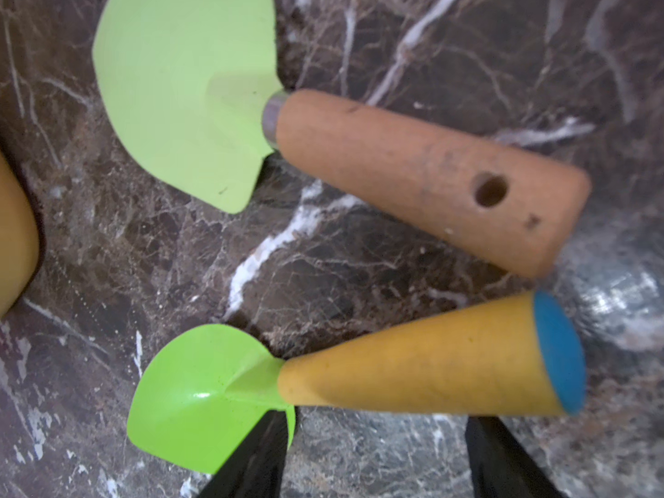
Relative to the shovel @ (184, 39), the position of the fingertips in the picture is lower.
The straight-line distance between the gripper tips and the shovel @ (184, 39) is 14.1 centimetres.
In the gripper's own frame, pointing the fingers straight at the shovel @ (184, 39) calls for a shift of 6.8 centimetres to the left and 10.3 centimetres up.
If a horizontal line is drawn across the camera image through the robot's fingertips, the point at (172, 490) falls below it.
